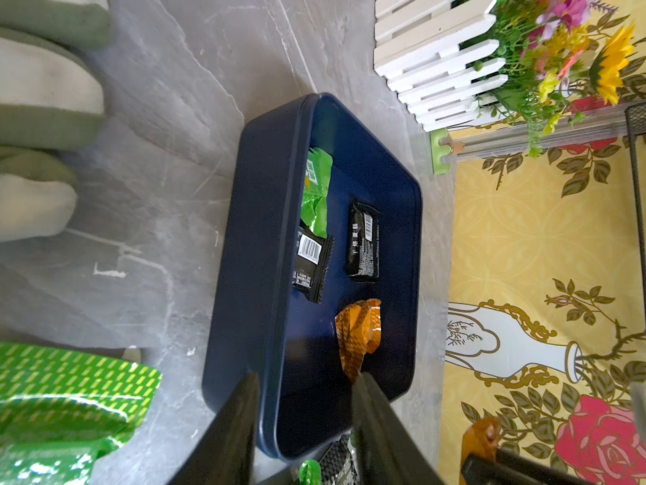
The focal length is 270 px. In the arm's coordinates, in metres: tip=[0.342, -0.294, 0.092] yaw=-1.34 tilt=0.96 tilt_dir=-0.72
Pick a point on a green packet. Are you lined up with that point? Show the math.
Green packet: at (315, 189)
Going straight down, the gripper lands at: (184, 334)
Error right in the image: about 0.086 m
Error up in the image: about 0.086 m
Image right, in the arm's axes = (cos(yaw), sin(yaw)) = (cos(-1.34), sin(-1.34)) = (0.229, -0.973)
Image up, in the arm's axes = (-sin(yaw), cos(yaw)) = (0.973, 0.229)
Move = error right * image right + error up * image up = 0.086 * (0.229, -0.973) + 0.086 * (0.973, 0.229) = (0.103, -0.064) m
Target = tip + move = (0.342, -0.294) + (0.103, -0.064) = (0.445, -0.358) m
Length of the move = sqrt(0.103^2 + (-0.064)^2) = 0.121 m
Lined up (within 0.02 m)? 0.121 >= 0.02, so no
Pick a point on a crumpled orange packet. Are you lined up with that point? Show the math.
Crumpled orange packet: at (358, 332)
Going straight down, the gripper lands at: (184, 334)
Error right in the image: about 0.143 m
Error up in the image: about -0.025 m
Image right, in the arm's axes = (cos(yaw), sin(yaw)) = (cos(-1.34), sin(-1.34)) = (0.229, -0.973)
Image up, in the arm's axes = (-sin(yaw), cos(yaw)) = (0.973, 0.229)
Move = error right * image right + error up * image up = 0.143 * (0.229, -0.973) + (-0.025) * (0.973, 0.229) = (0.008, -0.145) m
Target = tip + move = (0.342, -0.294) + (0.008, -0.145) = (0.350, -0.439) m
Length of the move = sqrt(0.008^2 + (-0.145)^2) = 0.145 m
Lined up (within 0.02 m)? 0.145 >= 0.02, so no
